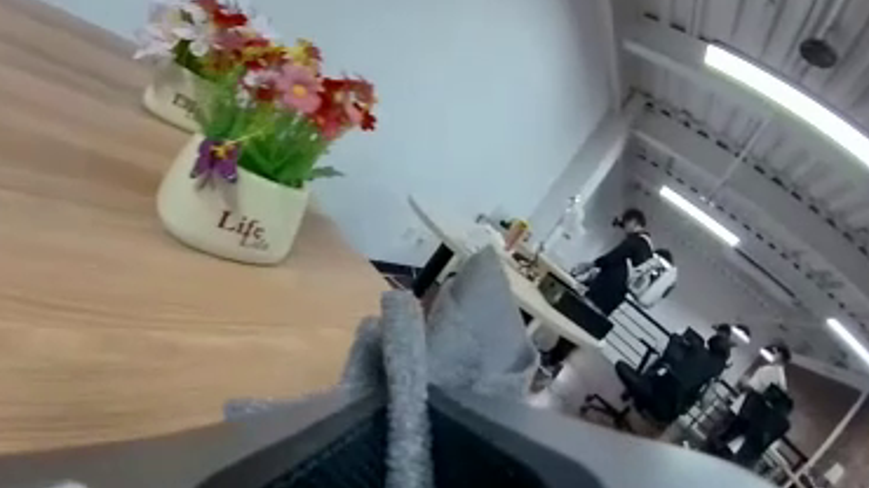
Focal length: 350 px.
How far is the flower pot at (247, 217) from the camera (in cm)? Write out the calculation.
Real size ≈ 12.1 cm
Opposite edges: (164, 176), (293, 240)
Size in pixels = √((293 - 164)² + (240 - 176)²) = 144 px
Distance = focal length · real size / size in pixels = 350 · 12.1 / 144 = 29.4 cm
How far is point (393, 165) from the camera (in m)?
2.03
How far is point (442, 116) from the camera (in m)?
2.03
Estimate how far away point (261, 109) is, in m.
0.24
